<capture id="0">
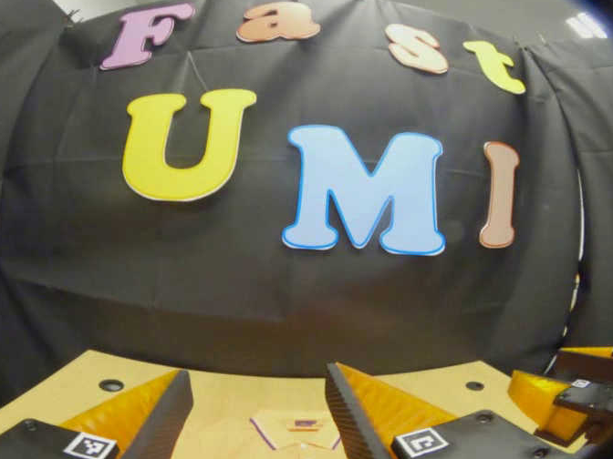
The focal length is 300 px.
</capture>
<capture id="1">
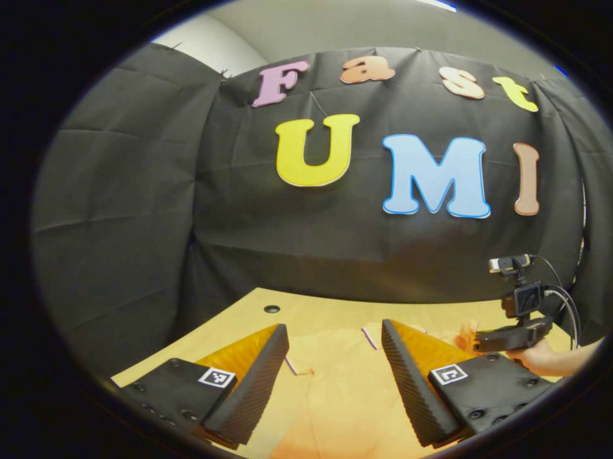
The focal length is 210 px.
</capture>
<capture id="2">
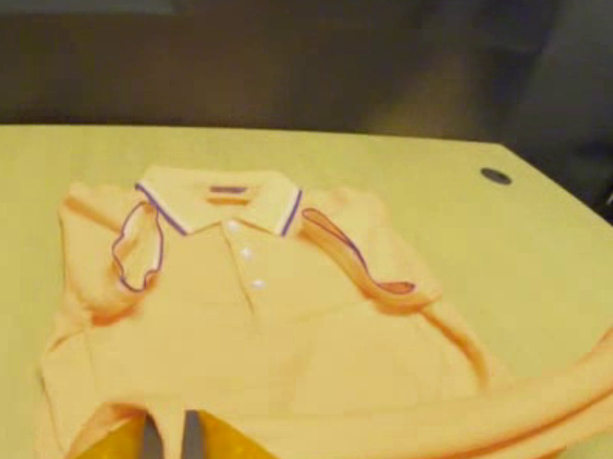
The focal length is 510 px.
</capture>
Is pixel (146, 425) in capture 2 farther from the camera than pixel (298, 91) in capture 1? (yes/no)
No.
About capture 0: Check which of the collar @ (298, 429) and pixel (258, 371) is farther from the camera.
pixel (258, 371)
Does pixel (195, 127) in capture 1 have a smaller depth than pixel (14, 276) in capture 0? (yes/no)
No.
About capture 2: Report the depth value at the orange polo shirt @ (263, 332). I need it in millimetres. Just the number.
380
